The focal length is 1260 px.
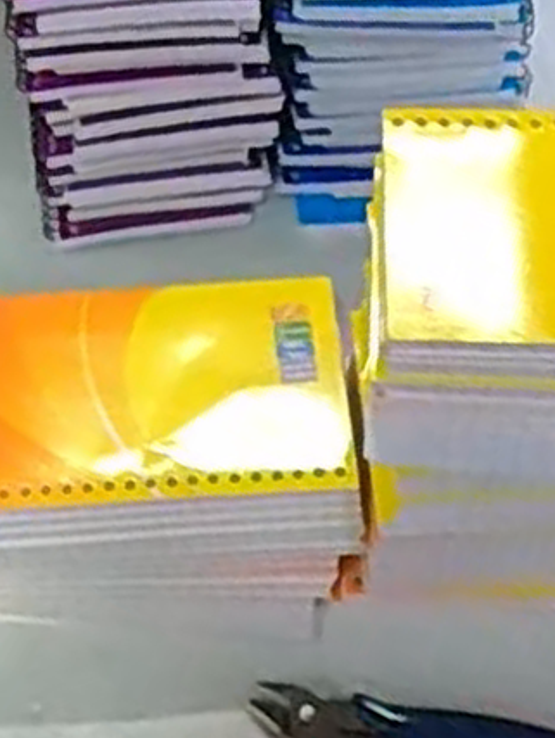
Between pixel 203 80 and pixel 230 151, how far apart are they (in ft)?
0.131

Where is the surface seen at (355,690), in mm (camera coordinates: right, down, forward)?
(24, 99, 409)

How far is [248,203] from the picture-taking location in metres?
0.519

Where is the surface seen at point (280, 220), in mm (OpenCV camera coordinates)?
(1, -62, 523)

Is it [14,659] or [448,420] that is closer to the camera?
[448,420]

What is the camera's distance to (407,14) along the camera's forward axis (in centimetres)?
45.8

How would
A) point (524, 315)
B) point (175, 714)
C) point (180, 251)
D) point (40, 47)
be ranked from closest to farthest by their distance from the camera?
point (524, 315) < point (175, 714) < point (40, 47) < point (180, 251)

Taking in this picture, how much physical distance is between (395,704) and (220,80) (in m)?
0.228

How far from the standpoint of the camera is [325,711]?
1.309 feet

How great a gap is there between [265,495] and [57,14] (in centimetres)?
18.7

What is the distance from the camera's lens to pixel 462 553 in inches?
15.56

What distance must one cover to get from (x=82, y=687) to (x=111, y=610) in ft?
0.082

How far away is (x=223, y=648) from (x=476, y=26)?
238mm

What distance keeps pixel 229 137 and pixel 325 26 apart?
0.207 feet

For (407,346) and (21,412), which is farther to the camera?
(21,412)

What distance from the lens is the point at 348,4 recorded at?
0.451 metres

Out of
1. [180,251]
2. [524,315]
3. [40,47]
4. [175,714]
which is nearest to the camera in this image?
[524,315]

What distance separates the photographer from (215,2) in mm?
443

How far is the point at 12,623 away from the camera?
1.379ft

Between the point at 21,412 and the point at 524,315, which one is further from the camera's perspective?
the point at 21,412

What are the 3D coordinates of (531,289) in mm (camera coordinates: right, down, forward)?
(63, -20, 321)

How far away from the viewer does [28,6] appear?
435 mm

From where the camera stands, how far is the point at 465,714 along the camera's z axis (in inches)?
16.02
